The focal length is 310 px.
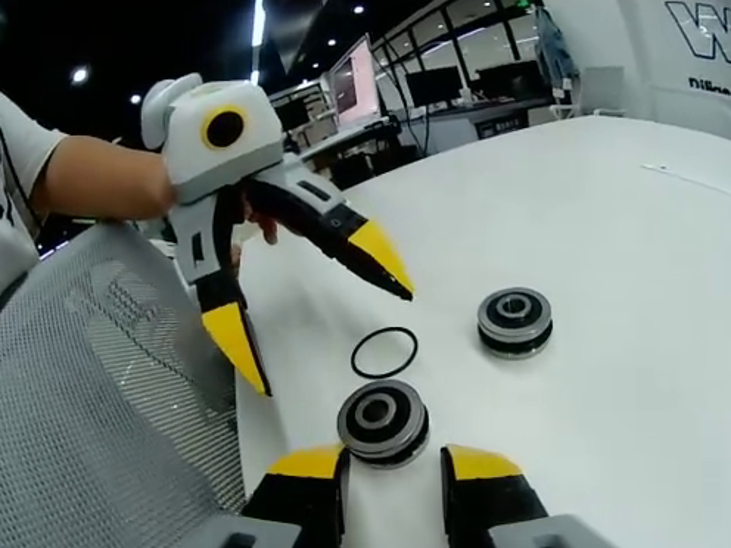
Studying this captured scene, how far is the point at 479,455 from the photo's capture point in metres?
0.085

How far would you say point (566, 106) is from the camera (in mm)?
1649

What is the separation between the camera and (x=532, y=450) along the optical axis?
0.333 ft

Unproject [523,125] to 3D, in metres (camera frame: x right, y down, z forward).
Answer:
(1.098, -1.084, 1.839)

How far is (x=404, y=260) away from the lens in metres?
0.287

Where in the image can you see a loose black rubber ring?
[385, 354]

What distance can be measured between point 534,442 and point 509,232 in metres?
0.206

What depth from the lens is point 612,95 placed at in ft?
4.455

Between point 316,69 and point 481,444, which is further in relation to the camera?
point 316,69

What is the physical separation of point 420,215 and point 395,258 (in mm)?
217

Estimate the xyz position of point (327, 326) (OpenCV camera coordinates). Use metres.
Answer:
(-0.029, 0.040, 0.237)

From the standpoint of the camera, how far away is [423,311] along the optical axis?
8.34 inches

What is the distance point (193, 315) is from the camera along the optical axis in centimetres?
27.4

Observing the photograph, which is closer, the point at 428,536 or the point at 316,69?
the point at 428,536

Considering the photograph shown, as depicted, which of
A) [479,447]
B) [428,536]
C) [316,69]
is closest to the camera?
[428,536]

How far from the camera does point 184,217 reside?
169mm

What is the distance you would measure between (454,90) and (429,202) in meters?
2.400

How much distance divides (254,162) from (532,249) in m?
0.217
